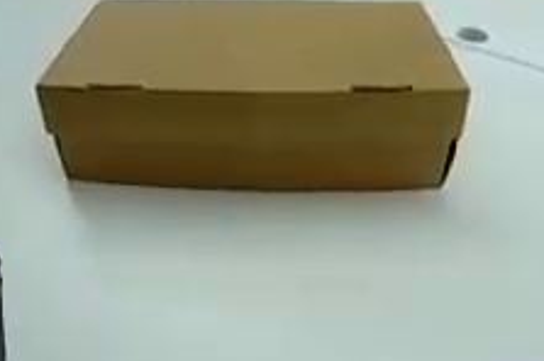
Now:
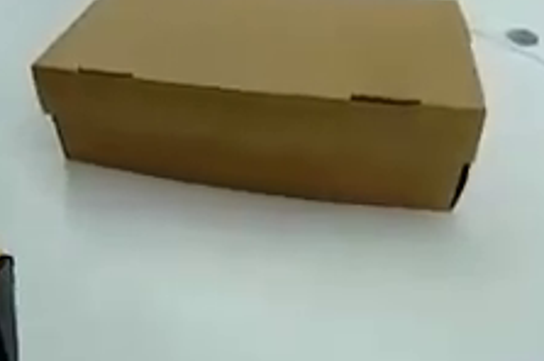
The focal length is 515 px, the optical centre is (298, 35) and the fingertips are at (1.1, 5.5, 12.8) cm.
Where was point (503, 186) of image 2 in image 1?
[478, 167]
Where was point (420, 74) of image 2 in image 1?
[399, 67]
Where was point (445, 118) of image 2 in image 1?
[433, 101]
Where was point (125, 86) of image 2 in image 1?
[132, 98]
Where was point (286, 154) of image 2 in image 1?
[288, 150]
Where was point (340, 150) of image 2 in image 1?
[336, 140]
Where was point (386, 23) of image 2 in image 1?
[363, 25]
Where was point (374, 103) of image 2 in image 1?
[371, 93]
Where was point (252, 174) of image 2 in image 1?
[250, 173]
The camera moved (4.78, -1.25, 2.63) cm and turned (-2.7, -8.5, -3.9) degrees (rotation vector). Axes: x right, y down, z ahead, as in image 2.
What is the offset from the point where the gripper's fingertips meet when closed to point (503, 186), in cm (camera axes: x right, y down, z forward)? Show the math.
Match in image 1: (478, 167)
Lens distortion: too large to triangulate
Depth ≈ 34.7 cm
Right of the camera ≈ 15.2 cm
Down from the camera ≈ 11.2 cm
Offset = (right, down, depth) − fingertips = (15.2, 11.2, 34.7) − (1.1, 5.5, 12.8) = (14.1, 5.7, 21.9) cm
Would the fingertips close on that exact spot? no
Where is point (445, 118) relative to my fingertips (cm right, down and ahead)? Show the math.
Match in image 1: (433, 101)
Lens distortion: small
Without the rotation = (433, 101) rotated by (2.7, 8.5, 3.9) degrees = (513, 91)
Disparity in x = 513 − 445 = 68 px
Pixels from centre = 513 − 298 = 215 px
Depth = (focal length × move right − pixels from centre × move ahead) / disparity = (515 × 4.78 − 215 × 2.63) / 68 = (2461.7 − 565.45) / 68 = 1896.25 / 68 = 27.9 cm
Right of the camera ≈ 8.3 cm
Down from the camera ≈ 4.7 cm
Offset = (right, down, depth) − fingertips = (8.3, 4.7, 27.9) − (1.1, 5.5, 12.8) = (7.2, -0.8, 15.1) cm
Would the fingertips close on that exact spot? no
